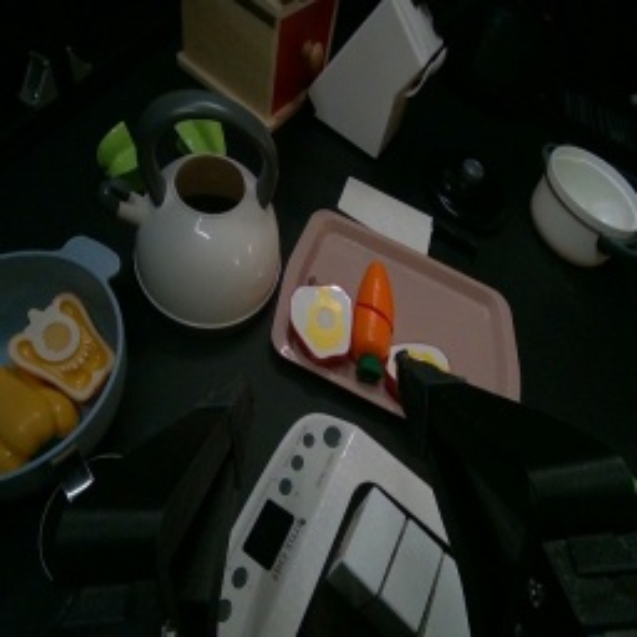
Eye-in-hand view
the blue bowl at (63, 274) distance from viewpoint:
27.8 centimetres
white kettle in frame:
yes
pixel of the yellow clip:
not in this picture
